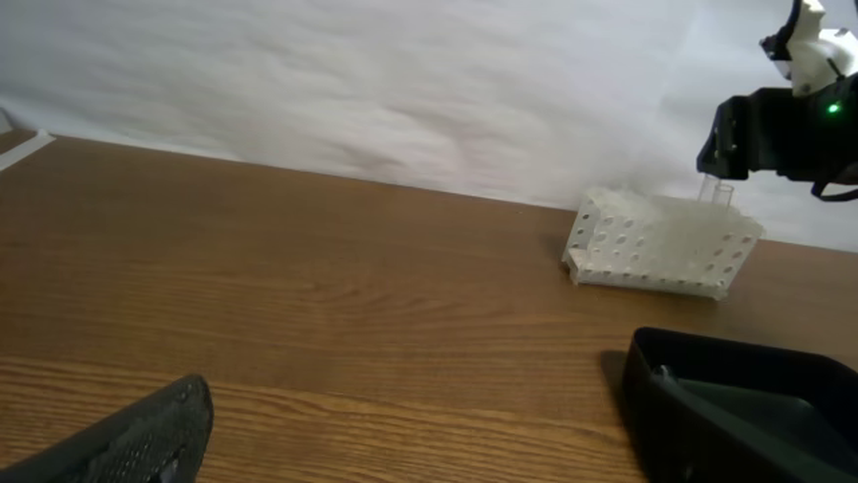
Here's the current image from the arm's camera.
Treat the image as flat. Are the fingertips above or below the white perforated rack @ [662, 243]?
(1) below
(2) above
(1) below
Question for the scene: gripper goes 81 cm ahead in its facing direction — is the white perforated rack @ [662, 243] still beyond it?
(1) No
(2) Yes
(1) No
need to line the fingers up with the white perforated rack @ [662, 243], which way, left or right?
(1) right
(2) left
(1) right
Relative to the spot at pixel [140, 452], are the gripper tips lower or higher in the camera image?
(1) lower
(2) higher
(2) higher
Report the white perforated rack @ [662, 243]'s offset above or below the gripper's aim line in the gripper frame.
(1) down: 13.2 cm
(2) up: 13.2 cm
(1) down: 13.2 cm
